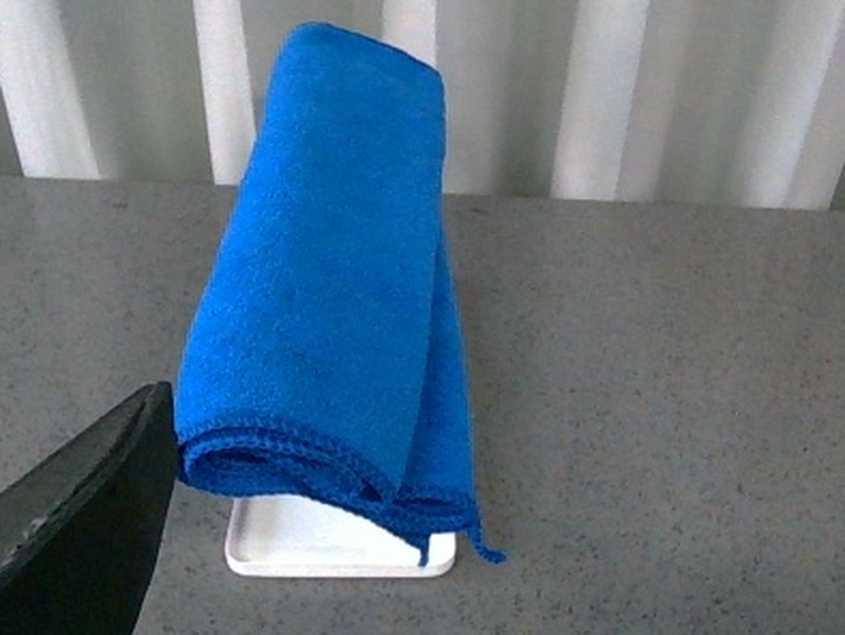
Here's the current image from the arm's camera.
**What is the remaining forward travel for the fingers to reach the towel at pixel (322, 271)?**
Approximately 217 mm

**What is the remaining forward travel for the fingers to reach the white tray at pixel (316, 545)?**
Approximately 202 mm

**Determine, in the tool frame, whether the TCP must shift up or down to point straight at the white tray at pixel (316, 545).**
Down

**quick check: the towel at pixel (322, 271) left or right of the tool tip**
Left

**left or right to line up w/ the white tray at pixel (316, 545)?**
Left

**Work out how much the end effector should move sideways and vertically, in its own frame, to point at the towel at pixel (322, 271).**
Left by 55 mm and down by 115 mm

